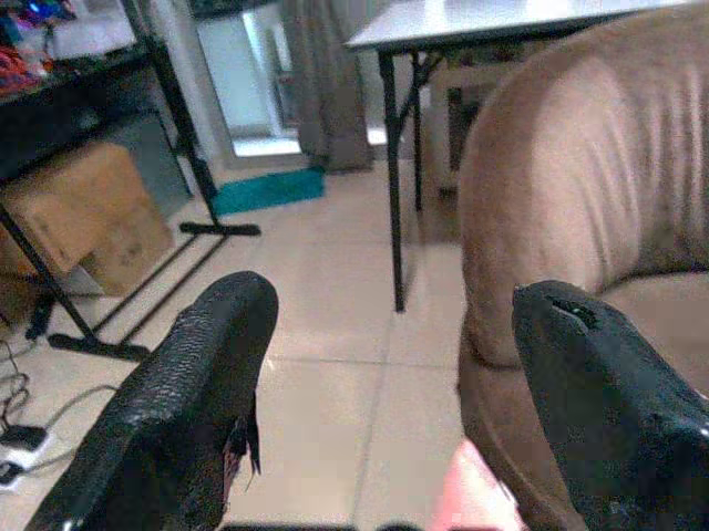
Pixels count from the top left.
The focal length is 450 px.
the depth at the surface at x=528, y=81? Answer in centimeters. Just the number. 64.0
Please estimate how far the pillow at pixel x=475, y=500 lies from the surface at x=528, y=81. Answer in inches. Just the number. 22.2
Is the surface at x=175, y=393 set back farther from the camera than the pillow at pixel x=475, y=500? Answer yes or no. No
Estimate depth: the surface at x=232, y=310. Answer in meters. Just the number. 0.079
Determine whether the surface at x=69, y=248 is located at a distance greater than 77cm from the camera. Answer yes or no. Yes
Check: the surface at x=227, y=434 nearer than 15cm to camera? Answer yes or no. Yes
